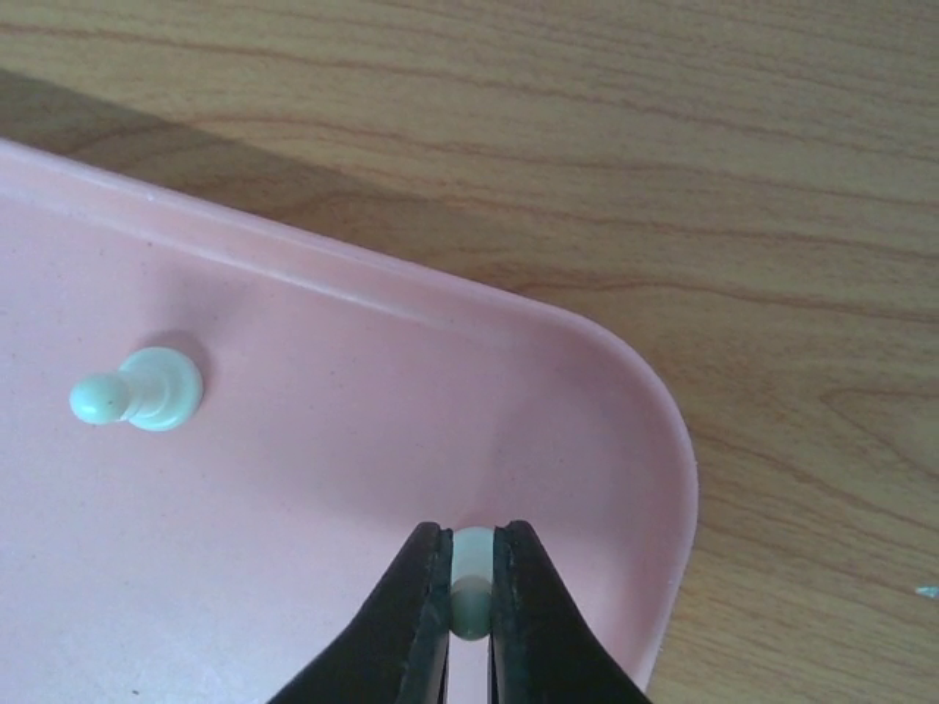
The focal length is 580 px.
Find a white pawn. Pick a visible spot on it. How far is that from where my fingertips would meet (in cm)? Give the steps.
Where the fingertips would meet: pixel (476, 554), depth ~ 9.5 cm
White pawn: pixel (154, 392), depth ~ 10.1 cm
Ahead = object depth - fingertip depth = 10.1 - 9.5 = 0.6 cm
Right of the fingertips ~ -5.7 cm
Down from the fingertips ~ -2.7 cm
Total distance = sqrt(ahead**2 + right**2 + down**2) = sqrt(0.6**2 + (-5.7)**2 + (-2.7)**2) = 6.3 cm
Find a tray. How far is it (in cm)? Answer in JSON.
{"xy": [386, 395], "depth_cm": 11.1}
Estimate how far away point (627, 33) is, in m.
0.113
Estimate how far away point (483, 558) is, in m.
0.103
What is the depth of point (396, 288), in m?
0.106
